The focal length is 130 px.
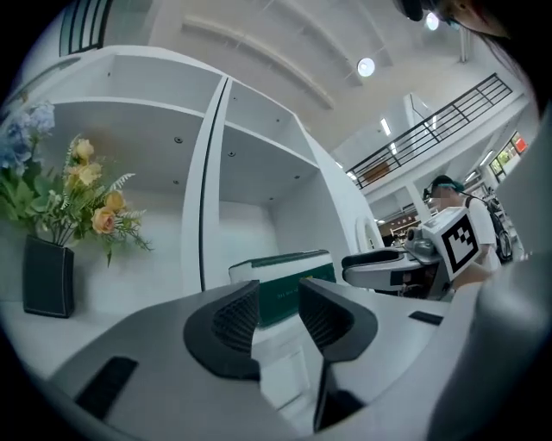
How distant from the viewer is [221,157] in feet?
0.79

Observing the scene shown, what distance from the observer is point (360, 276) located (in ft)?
0.47

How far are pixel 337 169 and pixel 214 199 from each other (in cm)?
169.7

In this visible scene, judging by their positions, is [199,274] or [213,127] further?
[213,127]

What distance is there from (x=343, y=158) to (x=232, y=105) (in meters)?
5.90

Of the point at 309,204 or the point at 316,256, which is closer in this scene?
the point at 316,256

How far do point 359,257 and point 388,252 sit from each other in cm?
5.0

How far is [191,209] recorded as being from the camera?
0.11 metres

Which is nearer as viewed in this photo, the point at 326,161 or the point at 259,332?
the point at 259,332

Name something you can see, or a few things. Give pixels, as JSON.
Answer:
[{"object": "black-railed balcony", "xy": [431, 129]}]

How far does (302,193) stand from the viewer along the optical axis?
37.9cm

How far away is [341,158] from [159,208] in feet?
20.32

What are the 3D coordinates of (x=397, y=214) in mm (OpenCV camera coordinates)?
(5149, -104, 4441)

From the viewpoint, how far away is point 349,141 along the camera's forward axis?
4.62 meters

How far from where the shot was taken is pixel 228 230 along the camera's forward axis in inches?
14.57

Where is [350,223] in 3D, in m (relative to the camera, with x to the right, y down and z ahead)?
(0.583, 0.050, 0.961)

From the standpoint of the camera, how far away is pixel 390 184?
9.548ft

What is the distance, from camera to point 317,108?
12.323 feet
